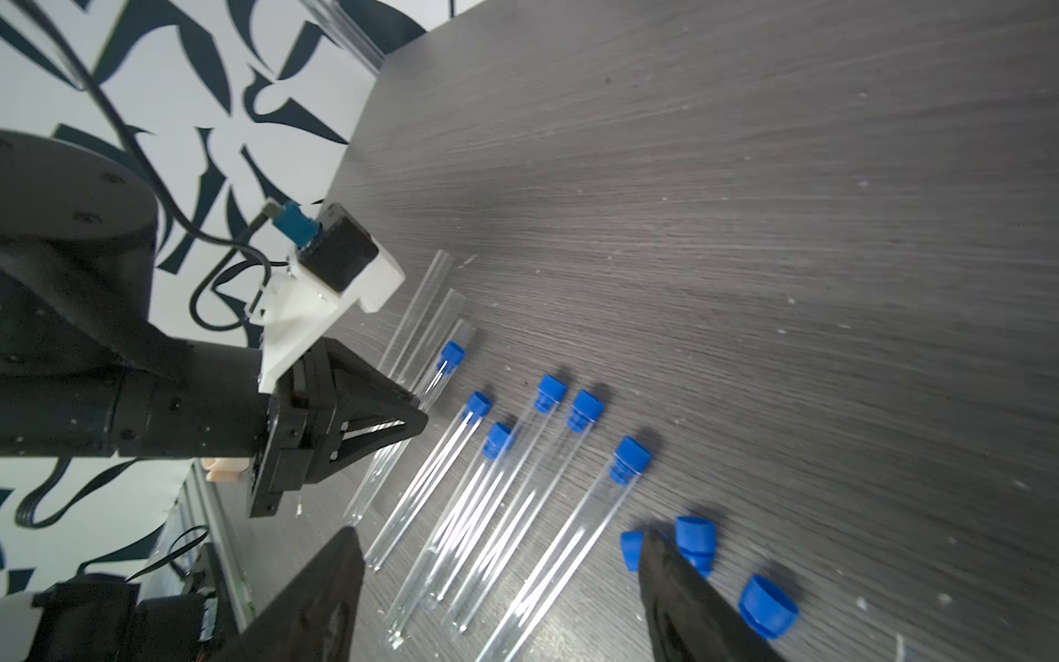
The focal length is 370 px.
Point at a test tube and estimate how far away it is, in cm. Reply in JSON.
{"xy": [546, 472], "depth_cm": 22.5}
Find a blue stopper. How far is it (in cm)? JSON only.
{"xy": [766, 608], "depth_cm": 13.7}
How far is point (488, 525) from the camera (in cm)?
24.0
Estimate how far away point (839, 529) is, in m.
0.139
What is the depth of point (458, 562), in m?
0.244
